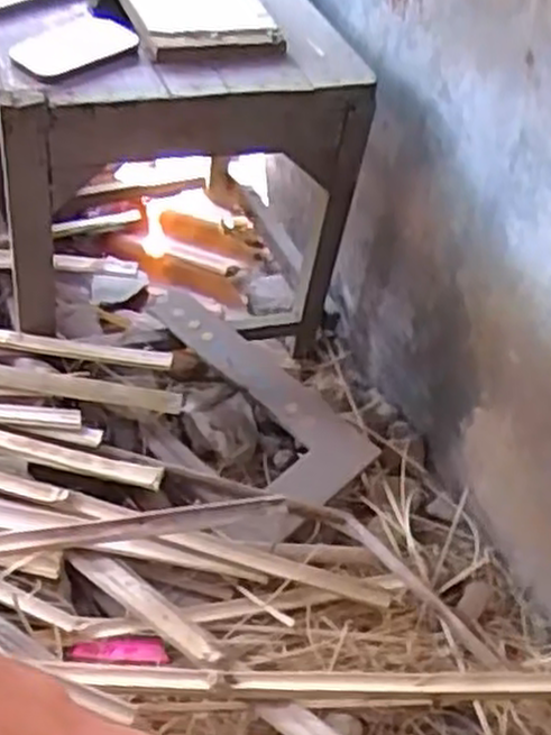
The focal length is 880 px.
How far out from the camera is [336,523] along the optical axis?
1059mm

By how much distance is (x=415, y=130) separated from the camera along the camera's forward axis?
40.94 inches

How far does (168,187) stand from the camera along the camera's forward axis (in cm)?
152.0

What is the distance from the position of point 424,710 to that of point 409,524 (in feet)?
0.802

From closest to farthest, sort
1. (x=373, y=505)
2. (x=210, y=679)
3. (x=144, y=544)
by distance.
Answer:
(x=210, y=679), (x=144, y=544), (x=373, y=505)

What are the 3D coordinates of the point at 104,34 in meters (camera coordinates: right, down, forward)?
(-0.204, -0.396, 1.079)

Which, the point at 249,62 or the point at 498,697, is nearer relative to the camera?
the point at 498,697

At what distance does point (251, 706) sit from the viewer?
0.863 meters

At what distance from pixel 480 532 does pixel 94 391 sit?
513 mm

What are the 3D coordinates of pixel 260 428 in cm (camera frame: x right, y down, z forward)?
(-2.0, 8.4, 120.7)

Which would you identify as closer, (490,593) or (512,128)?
(512,128)

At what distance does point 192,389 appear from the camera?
49.73 inches

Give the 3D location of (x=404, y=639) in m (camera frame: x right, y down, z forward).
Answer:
(0.143, 0.300, 0.963)

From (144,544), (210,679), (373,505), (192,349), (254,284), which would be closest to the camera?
(210,679)

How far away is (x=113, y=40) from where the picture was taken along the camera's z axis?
1081mm

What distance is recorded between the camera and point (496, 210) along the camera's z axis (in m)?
0.958

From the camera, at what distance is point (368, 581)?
99.6 cm

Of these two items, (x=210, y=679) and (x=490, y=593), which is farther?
(x=490, y=593)

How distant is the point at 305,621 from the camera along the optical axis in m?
0.971

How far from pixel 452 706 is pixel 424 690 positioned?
52 mm

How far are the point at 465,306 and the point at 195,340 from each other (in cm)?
39.4

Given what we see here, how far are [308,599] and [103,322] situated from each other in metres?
0.566

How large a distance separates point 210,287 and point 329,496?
0.467m
